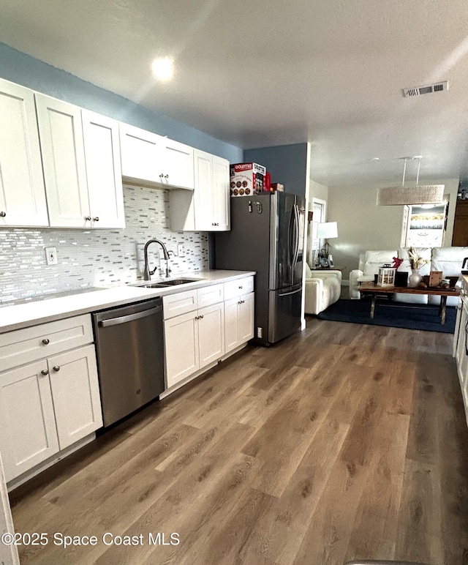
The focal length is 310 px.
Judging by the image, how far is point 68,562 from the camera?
4.05 ft

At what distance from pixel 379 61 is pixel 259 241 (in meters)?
1.82

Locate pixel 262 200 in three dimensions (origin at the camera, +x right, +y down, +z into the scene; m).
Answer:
(0.30, -0.86, 3.26)

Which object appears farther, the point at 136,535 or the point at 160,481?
the point at 160,481

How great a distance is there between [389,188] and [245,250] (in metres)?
2.42

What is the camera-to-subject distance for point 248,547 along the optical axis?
1.29 metres

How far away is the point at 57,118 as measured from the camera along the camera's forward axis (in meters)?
1.83

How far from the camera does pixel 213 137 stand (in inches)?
141

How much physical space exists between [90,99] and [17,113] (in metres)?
0.79

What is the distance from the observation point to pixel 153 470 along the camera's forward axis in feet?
5.61

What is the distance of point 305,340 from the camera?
148 inches

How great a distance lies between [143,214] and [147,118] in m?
0.85

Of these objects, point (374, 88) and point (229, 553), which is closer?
point (229, 553)

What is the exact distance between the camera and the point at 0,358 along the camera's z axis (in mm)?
1410

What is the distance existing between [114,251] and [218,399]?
1467 mm

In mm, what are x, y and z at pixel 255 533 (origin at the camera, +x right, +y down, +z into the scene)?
(94, 1093, 1345)

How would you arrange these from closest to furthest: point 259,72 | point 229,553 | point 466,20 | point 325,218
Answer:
point 229,553 < point 466,20 < point 259,72 < point 325,218

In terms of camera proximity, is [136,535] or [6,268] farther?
[6,268]

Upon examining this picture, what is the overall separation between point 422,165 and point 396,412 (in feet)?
14.8

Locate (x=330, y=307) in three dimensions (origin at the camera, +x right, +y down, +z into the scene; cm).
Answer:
(166, 44, 533)

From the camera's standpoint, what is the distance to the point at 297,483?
5.30 ft

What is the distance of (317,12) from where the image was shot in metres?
1.53

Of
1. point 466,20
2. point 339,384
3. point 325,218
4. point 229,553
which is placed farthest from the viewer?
point 325,218
